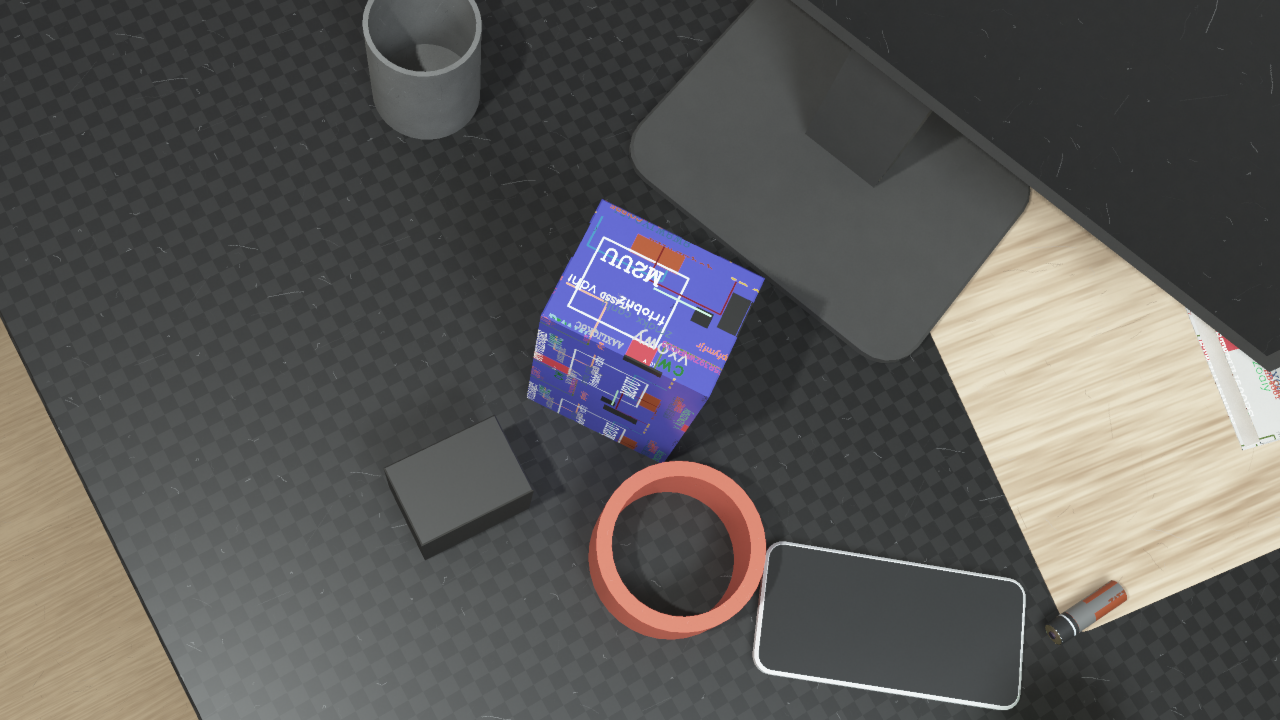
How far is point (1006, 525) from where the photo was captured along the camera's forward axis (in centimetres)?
79.0

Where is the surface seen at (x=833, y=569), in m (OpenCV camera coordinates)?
(0.111, 0.120, 0.761)

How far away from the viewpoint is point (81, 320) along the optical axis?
29.74 inches

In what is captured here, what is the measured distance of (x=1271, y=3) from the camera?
20.18 inches

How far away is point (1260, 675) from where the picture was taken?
2.573 feet

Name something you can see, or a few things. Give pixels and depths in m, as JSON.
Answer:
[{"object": "battery", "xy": [1086, 612], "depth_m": 0.766}, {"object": "box", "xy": [459, 486], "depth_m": 0.699}]

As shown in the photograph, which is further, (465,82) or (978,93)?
(465,82)

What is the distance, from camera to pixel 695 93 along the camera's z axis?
83.2 centimetres

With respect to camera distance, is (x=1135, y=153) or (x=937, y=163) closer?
(x=1135, y=153)

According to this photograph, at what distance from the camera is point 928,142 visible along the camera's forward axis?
843mm

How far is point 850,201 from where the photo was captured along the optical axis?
2.707ft

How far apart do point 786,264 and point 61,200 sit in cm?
43.0

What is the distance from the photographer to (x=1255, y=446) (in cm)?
82.3

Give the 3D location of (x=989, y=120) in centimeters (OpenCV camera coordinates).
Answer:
(18.0, -12.4, 68.4)

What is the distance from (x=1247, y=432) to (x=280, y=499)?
0.58m

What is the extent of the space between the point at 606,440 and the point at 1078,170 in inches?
11.77

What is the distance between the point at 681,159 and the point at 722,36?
92mm

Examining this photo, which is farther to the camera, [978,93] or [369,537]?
[369,537]
